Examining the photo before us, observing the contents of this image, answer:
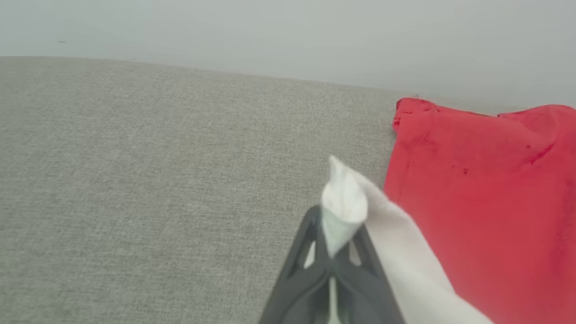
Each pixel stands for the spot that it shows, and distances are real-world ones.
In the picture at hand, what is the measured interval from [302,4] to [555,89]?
1.307 ft

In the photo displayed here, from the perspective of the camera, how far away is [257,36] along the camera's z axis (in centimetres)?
56.0

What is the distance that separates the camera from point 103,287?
19.1 centimetres

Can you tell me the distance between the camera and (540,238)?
0.689 feet

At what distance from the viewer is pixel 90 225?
8.72 inches

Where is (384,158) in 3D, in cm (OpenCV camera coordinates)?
(7.0, -0.3, 27.6)

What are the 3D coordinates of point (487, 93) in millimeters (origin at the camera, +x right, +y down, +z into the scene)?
(304, -107, 559)

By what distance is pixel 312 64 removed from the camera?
0.573 meters

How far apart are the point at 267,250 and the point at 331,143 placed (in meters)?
0.113

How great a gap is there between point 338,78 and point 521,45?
0.869ft

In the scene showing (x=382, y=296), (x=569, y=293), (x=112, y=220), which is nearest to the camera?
(x=382, y=296)

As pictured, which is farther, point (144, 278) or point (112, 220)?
point (112, 220)

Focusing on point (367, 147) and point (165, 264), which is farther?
point (367, 147)

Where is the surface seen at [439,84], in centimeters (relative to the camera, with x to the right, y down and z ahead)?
(22.6, -11.9, 56.3)

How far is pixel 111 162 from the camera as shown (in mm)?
265

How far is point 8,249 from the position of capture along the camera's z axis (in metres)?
0.209

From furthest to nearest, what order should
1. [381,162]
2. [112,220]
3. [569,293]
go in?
[381,162], [112,220], [569,293]

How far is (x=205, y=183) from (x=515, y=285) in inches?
7.47

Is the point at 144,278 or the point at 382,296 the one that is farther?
the point at 144,278

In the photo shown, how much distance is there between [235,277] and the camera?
196 mm

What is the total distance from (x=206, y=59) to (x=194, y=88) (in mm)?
246

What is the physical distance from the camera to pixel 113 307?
0.183 metres

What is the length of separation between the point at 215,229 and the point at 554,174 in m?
0.235
